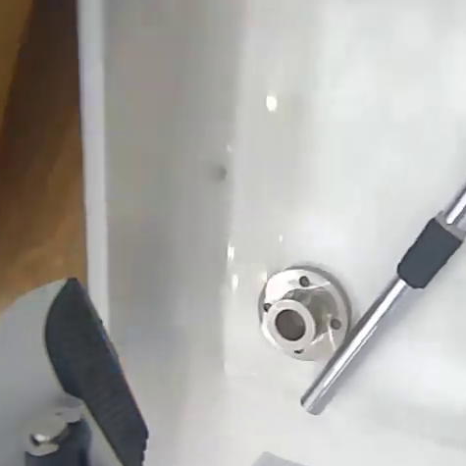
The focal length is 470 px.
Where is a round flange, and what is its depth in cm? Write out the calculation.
Location: (304, 306)
Opposite edges: (259, 313), (348, 313)
Size in pixels = 348 − 259 = 89 px
Actual size ≈ 5.0 cm
Depth = focal length × actual size ÷ size in pixels = 470 × 5.0 ÷ 89 = 26.4 cm
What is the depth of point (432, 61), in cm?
21.4
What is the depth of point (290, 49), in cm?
23.4
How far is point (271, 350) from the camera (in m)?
0.291
